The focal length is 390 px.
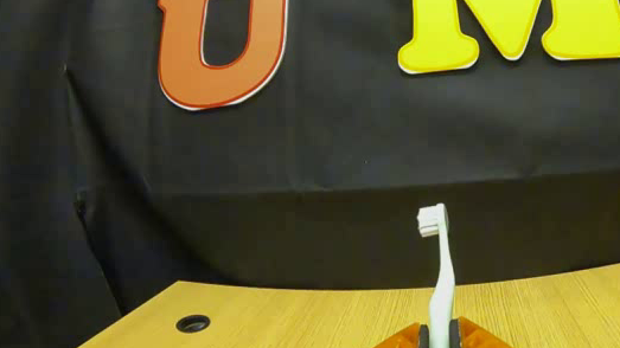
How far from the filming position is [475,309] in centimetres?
43.5

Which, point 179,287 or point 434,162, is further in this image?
point 179,287

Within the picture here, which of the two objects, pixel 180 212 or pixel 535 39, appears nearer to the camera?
pixel 535 39

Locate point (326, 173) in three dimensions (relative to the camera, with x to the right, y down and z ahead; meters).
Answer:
(0.023, -0.001, 0.546)

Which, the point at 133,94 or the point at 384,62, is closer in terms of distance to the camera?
the point at 384,62

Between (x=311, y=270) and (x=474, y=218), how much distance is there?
0.886 ft

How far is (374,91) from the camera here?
0.52 meters

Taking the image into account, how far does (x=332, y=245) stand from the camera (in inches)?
22.17

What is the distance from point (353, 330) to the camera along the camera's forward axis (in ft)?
1.48

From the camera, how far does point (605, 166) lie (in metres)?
0.40

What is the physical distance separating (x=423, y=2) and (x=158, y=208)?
0.59 metres

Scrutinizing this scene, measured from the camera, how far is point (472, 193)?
1.554 ft

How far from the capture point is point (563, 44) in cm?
40.8

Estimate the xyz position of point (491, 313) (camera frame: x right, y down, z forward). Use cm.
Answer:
(22.0, 20.9, 41.8)

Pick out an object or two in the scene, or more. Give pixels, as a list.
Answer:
- white toothbrush (442, 309)

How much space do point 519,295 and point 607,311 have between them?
5.13 inches

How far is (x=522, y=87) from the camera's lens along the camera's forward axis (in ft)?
1.45

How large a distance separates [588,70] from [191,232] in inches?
27.74
